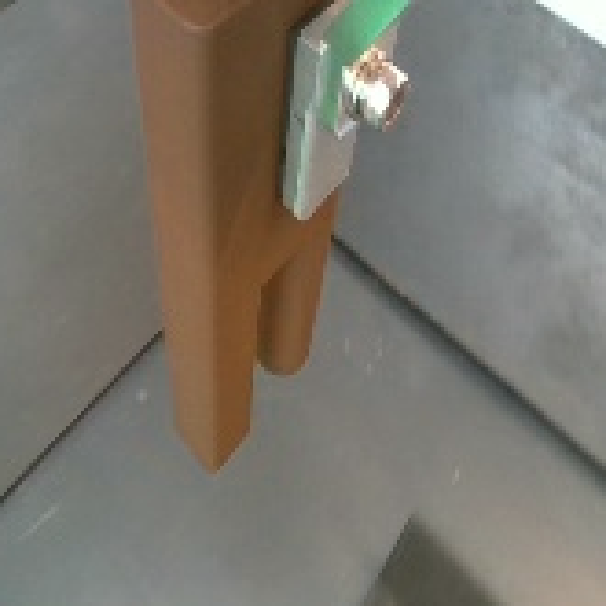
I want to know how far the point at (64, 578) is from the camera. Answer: Approx. 0.364 metres
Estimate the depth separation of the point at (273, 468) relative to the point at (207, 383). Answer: Approx. 0.228 metres
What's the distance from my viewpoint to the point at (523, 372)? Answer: Approx. 0.434 metres
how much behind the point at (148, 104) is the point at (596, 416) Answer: Approx. 0.290 metres
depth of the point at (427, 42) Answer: Approx. 0.450 metres
